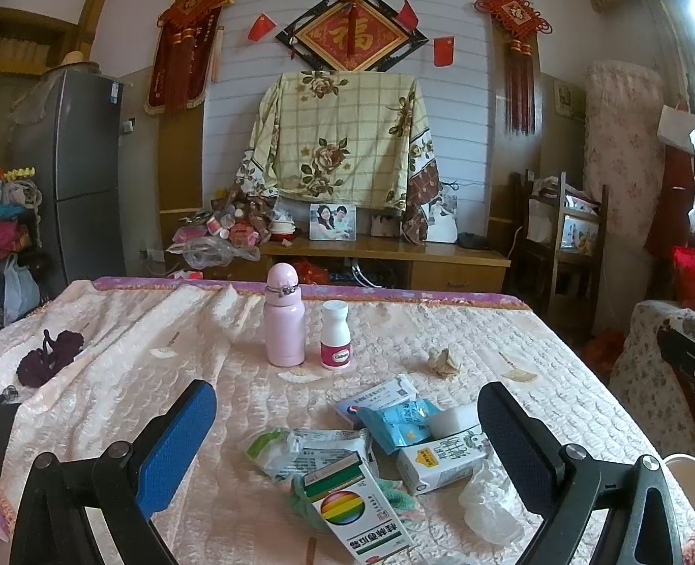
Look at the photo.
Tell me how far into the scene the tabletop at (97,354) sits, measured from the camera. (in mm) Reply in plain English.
The tabletop at (97,354) is at a depth of 415 mm.
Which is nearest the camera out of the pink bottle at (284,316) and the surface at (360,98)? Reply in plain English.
Of the surface at (360,98) and the pink bottle at (284,316), the one nearer the lens is the pink bottle at (284,316).
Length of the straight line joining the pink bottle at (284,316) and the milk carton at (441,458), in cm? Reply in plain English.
The segment joining the pink bottle at (284,316) and the milk carton at (441,458) has a length of 30.6 cm.
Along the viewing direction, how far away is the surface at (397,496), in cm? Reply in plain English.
In camera coordinates, the surface at (397,496) has a depth of 24.3 cm.
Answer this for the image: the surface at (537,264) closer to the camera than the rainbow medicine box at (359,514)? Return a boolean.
False
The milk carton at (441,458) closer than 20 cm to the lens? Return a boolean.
False
